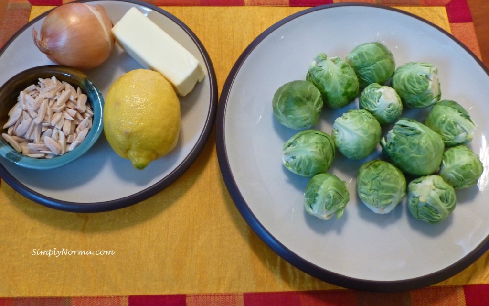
Am I right that the brussels sprout located at (413,147) is wider than 0.75 inches? Answer: yes
Am I right that the yellow lemon located at (142,117) is wider than 1 inch? Answer: yes
Please determine how far apart the yellow lemon located at (142,117) and the brussels sprout located at (413,147) are. Answer: 9.5 inches
